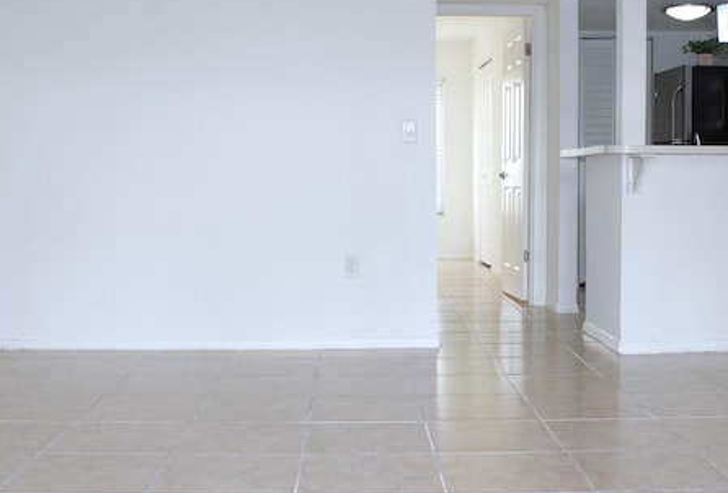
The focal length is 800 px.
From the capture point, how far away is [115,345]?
12.9 feet

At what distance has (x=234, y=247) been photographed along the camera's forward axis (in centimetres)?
393

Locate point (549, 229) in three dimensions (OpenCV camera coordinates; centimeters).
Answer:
(120, -11, 520)

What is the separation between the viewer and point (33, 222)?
12.8 ft

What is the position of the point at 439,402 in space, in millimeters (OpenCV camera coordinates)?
(286, 587, 3024)

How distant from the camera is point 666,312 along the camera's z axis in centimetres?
386

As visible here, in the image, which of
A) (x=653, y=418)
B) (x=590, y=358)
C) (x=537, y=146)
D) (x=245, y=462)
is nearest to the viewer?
(x=245, y=462)

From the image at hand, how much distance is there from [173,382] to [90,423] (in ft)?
1.92

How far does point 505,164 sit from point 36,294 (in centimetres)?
351

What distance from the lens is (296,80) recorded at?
12.8 feet

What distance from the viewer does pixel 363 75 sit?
3.90m

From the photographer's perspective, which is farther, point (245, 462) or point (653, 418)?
point (653, 418)

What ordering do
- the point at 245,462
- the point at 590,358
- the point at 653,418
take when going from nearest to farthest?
the point at 245,462
the point at 653,418
the point at 590,358

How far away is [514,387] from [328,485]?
4.18 ft

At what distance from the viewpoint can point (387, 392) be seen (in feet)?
10.4

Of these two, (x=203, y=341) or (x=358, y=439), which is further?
(x=203, y=341)

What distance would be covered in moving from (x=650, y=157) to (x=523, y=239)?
5.62ft

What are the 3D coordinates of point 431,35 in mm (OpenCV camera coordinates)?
(333, -1039, 3892)

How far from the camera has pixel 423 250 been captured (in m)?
3.97

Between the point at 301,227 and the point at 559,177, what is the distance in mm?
1891

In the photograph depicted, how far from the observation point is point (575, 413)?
286 cm

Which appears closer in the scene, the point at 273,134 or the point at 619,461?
the point at 619,461

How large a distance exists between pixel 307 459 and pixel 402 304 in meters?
1.69
